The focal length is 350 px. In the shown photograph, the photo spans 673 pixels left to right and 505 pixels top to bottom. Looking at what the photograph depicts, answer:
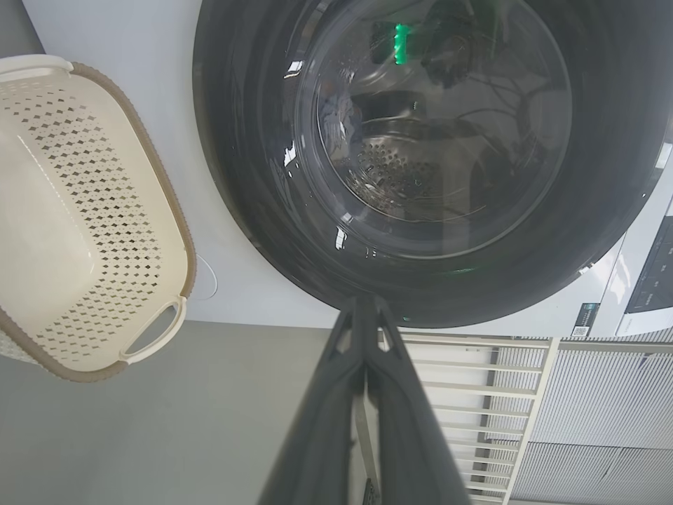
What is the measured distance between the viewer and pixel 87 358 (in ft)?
1.170

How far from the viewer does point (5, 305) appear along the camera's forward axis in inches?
15.06

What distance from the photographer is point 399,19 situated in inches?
12.35

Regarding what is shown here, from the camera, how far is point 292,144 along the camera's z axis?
15.08 inches

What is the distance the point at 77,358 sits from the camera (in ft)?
1.167

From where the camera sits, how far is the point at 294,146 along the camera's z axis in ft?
1.265
